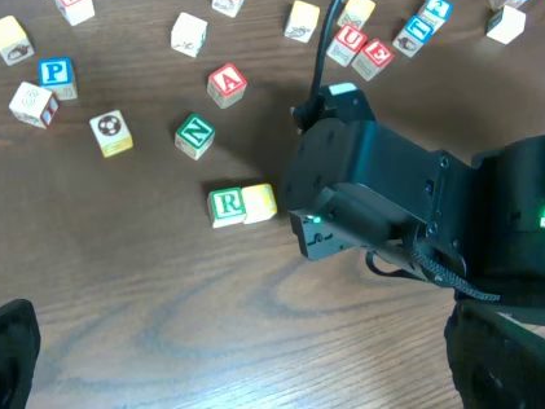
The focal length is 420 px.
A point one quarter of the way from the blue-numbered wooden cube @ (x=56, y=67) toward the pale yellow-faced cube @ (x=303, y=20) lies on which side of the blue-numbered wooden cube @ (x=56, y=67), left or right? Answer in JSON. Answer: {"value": "right"}
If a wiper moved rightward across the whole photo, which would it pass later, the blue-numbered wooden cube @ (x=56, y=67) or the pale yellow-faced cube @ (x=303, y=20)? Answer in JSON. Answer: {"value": "the pale yellow-faced cube"}
